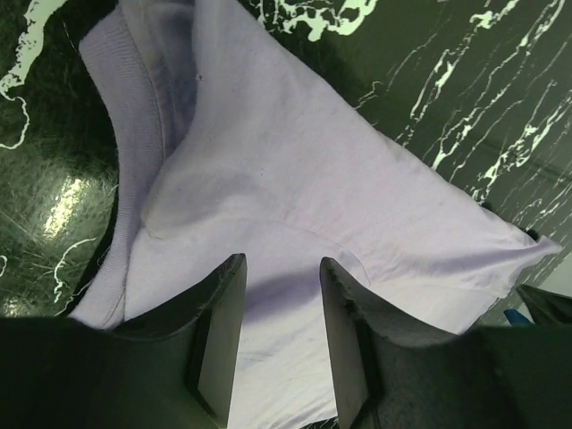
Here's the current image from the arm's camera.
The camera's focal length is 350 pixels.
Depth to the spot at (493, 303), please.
642 mm
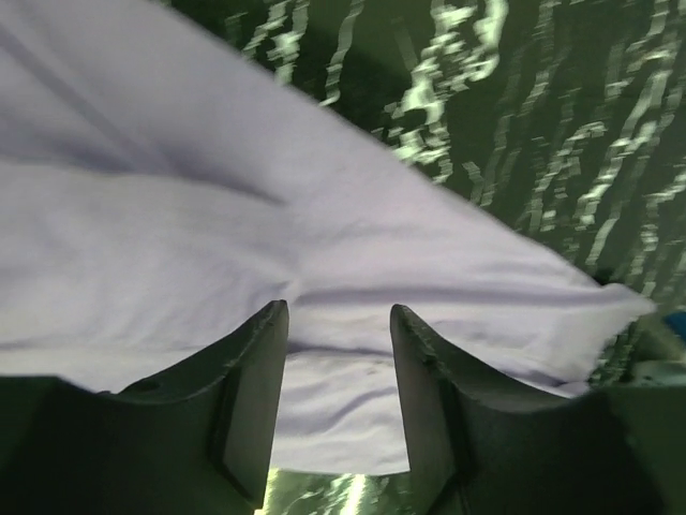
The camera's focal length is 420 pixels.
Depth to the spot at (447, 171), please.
288 mm
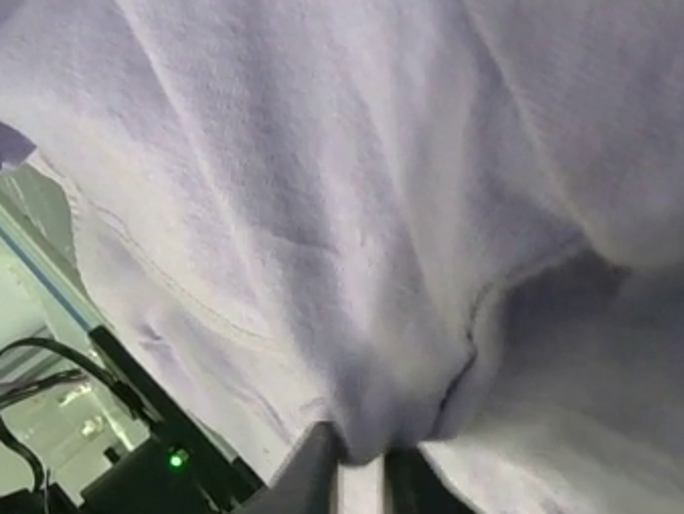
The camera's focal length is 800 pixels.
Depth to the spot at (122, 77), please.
132 mm
